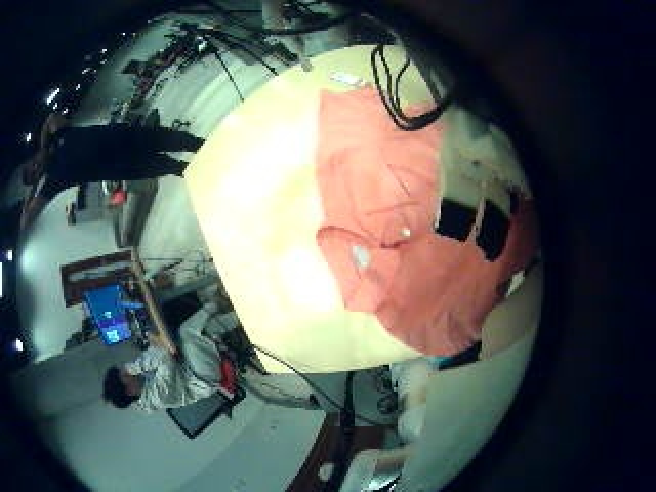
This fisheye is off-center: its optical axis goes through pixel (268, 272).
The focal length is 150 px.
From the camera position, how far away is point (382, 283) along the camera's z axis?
9.24 inches

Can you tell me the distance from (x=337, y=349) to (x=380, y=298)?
16.4 cm

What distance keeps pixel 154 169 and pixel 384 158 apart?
1239mm

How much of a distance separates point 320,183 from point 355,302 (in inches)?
9.02

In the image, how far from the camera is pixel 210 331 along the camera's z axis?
1.09 m

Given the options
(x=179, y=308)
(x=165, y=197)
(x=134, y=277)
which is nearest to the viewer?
(x=134, y=277)

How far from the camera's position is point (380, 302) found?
232mm

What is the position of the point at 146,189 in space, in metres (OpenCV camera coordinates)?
(-2.188, -1.502, 2.077)

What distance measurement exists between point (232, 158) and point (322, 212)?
284 millimetres

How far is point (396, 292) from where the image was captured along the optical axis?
21.6 centimetres

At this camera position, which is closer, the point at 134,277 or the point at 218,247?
the point at 218,247

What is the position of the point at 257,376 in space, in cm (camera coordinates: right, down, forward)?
(-13.3, 127.1, 166.1)

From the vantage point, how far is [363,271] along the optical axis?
256 mm

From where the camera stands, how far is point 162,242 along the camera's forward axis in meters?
2.29

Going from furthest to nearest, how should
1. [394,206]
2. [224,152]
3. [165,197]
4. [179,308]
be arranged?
[165,197], [179,308], [224,152], [394,206]

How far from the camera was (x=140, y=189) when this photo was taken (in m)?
1.98

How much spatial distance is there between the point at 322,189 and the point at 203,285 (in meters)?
1.20

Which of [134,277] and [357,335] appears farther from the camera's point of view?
[134,277]

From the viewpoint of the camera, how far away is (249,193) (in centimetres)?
34.6

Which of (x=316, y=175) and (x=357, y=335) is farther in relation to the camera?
(x=357, y=335)

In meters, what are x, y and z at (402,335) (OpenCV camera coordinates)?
(0.239, 0.111, 0.204)

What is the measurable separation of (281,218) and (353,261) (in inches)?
6.73

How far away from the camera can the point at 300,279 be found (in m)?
0.33
